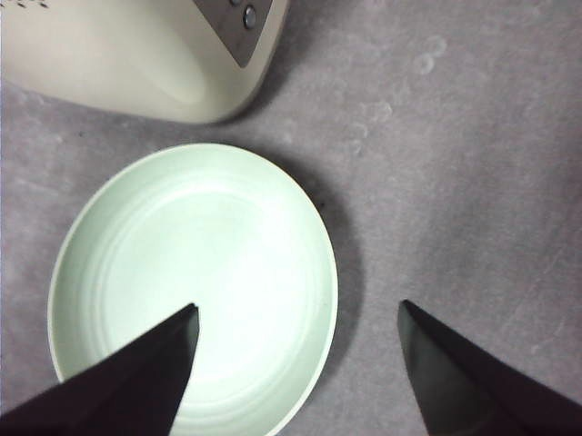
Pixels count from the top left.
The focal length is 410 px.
depth of pixel (172, 307) (cm) ... 28.2
pixel (463, 243)/pixel (14, 315) farther from lens ... pixel (14, 315)
dist pixel (14, 315) to pixel (255, 224) (cm) ... 20.7
more distant of pixel (493, 219) / pixel (255, 224) ... pixel (255, 224)
Distance (pixel (420, 420), pixel (493, 219)) (cm) ... 12.3
